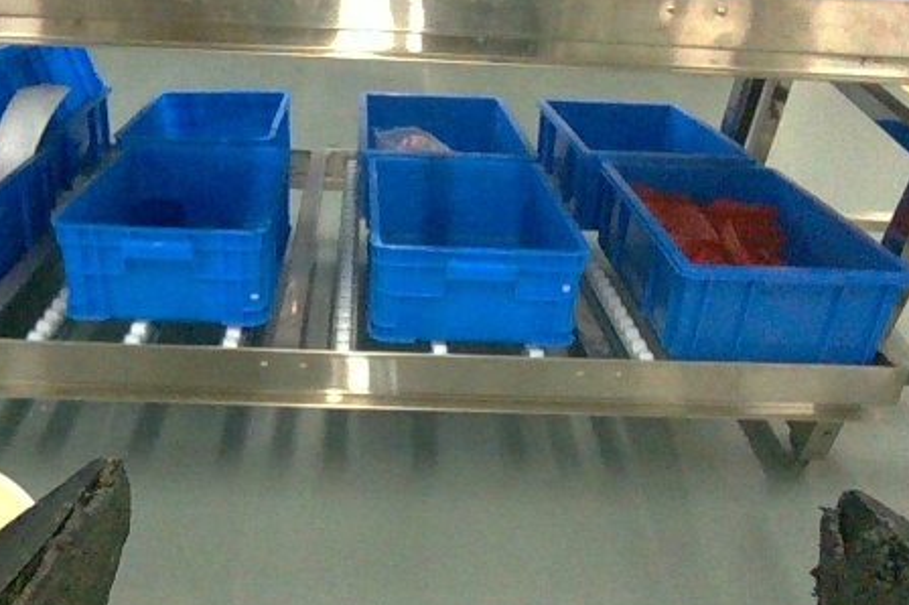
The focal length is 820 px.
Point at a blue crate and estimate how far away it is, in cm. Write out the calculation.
Location: (485, 275)
Endpoints: (370, 247), (587, 253)
Span in the image = sqrt((587 - 370)**2 + (253 - 247)**2) = 217 px
Actual span ~ 31.4 cm
Distance from the camera = focal length * actual span / span in the image = 820 * 31.4 / 217 = 118.7 cm
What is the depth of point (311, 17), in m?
0.90
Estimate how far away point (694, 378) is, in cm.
120.4
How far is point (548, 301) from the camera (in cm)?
122.3
